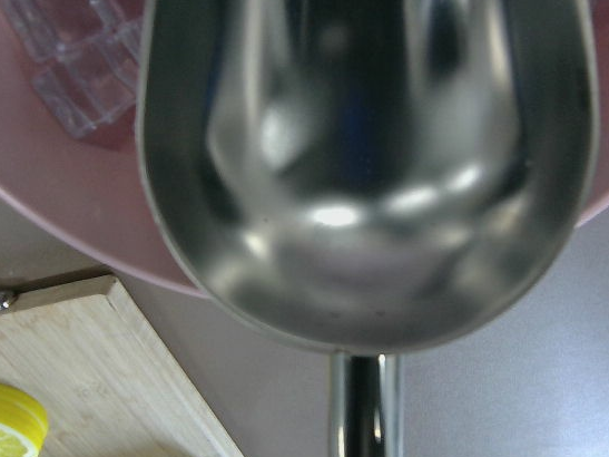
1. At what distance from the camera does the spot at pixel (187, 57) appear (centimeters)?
Maybe 11.2 centimeters.
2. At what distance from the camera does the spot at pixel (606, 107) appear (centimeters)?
Maybe 14.4 centimeters.
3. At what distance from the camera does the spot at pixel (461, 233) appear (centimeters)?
Maybe 11.6 centimeters.
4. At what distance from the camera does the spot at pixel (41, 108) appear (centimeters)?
Maybe 15.4 centimeters.
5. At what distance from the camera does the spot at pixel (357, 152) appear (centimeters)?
Maybe 11.9 centimeters.
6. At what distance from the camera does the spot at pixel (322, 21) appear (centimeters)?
Maybe 11.3 centimeters.
